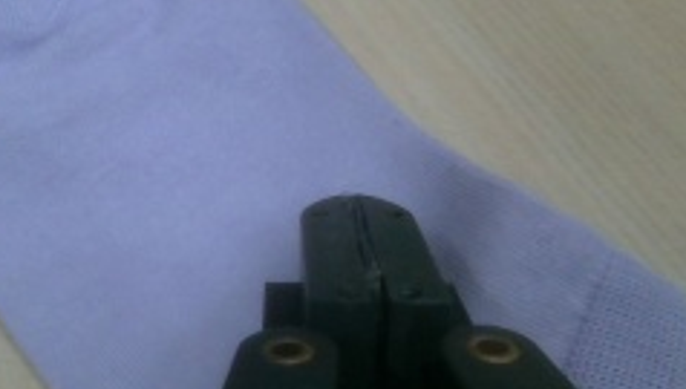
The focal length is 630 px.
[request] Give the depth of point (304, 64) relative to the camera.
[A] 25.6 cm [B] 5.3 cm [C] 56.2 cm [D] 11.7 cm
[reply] D
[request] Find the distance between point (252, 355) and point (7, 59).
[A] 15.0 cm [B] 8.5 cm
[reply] B
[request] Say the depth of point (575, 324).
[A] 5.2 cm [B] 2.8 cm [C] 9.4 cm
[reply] C
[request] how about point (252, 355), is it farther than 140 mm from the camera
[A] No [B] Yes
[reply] A
